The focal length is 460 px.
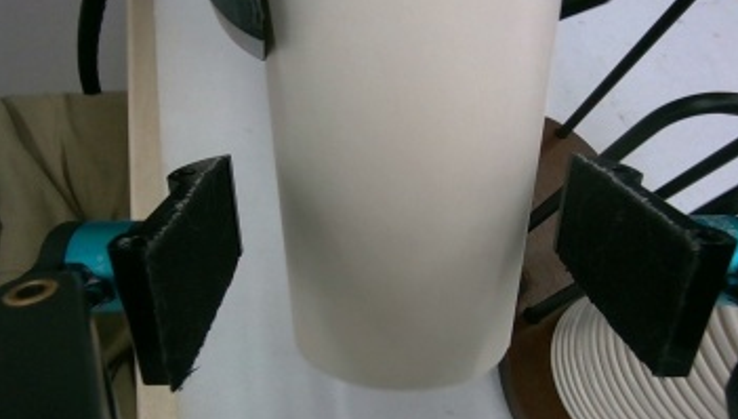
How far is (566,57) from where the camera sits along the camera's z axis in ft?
1.10

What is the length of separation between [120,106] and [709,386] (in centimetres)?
38.1

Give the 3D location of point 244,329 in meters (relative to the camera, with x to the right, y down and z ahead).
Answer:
(-0.054, 0.052, 0.199)

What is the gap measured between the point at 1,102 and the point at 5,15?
34.30 inches

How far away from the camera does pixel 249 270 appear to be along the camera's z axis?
21.2 centimetres

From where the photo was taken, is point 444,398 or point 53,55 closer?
point 444,398

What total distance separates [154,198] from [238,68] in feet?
0.32

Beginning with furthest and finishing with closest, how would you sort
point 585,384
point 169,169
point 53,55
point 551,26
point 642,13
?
point 53,55 > point 642,13 > point 169,169 > point 585,384 > point 551,26

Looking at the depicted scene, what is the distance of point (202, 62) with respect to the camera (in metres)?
0.27

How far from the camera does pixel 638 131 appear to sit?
0.489ft

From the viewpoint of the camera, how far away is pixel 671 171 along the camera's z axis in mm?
299

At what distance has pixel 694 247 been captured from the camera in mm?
60

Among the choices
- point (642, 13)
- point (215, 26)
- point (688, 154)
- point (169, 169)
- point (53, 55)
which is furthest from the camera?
point (53, 55)

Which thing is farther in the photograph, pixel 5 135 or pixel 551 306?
pixel 5 135

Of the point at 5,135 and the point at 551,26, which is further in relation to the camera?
the point at 5,135

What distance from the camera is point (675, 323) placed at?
6.3 centimetres

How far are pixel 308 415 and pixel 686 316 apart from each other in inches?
6.28

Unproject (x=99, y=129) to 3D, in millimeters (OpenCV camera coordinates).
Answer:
(-194, -58, 324)

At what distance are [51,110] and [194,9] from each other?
0.437ft

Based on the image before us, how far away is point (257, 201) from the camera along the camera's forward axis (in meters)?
0.23

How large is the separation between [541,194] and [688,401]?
0.13m

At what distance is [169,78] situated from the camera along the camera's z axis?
25.5 centimetres

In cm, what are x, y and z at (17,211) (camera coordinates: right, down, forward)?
(-20.7, 0.1, 26.3)
